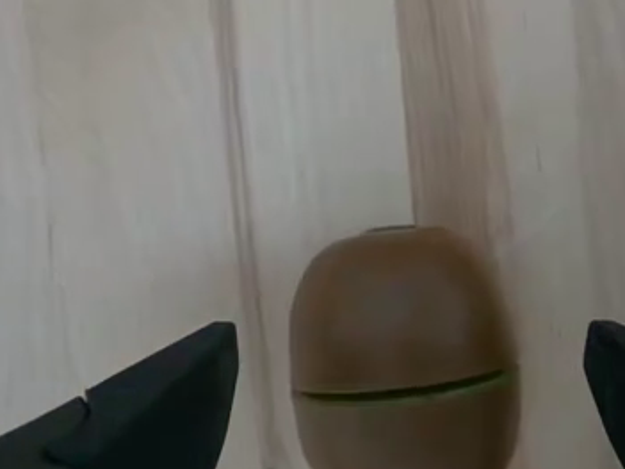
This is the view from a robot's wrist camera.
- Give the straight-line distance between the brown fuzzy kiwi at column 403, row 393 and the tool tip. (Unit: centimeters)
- About 1.3 cm straight-line.
